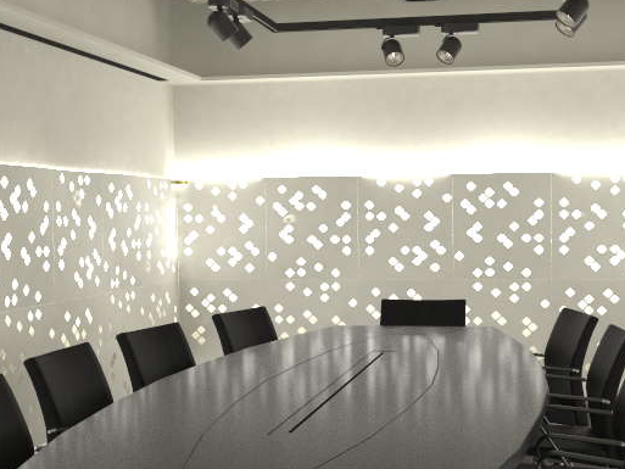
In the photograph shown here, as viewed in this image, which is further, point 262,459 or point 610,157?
point 610,157

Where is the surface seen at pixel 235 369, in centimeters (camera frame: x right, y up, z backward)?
(-26, -46, -363)

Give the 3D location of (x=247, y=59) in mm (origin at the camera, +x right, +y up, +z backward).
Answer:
(-416, 1131, -7058)

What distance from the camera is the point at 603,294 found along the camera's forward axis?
645cm

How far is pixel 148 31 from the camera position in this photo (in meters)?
6.76

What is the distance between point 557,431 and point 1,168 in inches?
104

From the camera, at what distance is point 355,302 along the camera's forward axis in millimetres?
6942

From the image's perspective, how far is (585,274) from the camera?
21.2ft

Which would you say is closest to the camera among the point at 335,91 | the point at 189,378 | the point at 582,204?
the point at 189,378

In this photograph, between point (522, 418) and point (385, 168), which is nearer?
point (522, 418)

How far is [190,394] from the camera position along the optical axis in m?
3.15

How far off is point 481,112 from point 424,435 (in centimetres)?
448

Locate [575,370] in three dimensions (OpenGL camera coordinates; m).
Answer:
(1.04, -0.54, -4.25)

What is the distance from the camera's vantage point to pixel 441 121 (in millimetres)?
6798

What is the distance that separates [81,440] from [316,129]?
4.64 meters

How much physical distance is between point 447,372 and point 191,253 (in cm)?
374

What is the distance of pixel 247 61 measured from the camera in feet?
23.2

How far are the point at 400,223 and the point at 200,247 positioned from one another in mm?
1308

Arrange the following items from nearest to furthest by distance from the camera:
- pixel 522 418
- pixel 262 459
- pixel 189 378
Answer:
pixel 262 459
pixel 522 418
pixel 189 378

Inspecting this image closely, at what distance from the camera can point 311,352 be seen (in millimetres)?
4046

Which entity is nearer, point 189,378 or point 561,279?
point 189,378

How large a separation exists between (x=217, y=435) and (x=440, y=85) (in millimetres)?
4591

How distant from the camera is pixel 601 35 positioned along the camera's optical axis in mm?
6579
